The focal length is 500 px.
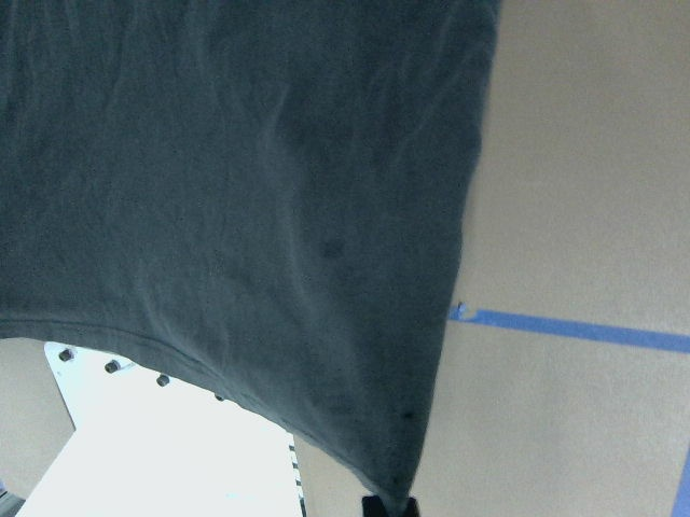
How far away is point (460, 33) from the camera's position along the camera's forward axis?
225 millimetres

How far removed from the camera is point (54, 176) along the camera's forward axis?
34.1 centimetres

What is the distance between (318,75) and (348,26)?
2.7 centimetres

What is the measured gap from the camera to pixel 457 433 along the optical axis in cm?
32.7

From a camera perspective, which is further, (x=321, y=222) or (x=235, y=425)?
(x=235, y=425)

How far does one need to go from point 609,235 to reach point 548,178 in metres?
0.040

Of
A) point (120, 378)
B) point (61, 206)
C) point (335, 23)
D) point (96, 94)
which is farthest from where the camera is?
point (120, 378)

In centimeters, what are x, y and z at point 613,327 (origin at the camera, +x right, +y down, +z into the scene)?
(13.7, 3.7, 25.6)

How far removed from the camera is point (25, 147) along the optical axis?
0.350 meters

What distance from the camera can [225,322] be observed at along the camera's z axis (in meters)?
0.293

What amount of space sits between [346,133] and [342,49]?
0.040 metres

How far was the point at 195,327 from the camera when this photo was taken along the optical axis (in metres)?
0.304

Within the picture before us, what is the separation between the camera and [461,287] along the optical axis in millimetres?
282

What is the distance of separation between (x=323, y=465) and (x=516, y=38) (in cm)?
33.0

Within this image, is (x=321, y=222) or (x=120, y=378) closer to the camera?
(x=321, y=222)

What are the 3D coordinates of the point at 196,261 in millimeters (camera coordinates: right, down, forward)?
(-90, 3, 300)

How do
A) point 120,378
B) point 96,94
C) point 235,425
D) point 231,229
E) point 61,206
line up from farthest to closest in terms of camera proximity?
1. point 120,378
2. point 235,425
3. point 61,206
4. point 96,94
5. point 231,229

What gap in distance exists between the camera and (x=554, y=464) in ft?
1.002

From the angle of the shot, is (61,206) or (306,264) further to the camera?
(61,206)

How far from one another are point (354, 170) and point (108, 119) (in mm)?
174

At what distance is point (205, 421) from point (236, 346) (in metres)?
0.166

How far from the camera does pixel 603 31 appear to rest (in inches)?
8.19

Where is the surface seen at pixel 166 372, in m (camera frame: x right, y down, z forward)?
(-0.118, 0.076, 0.329)
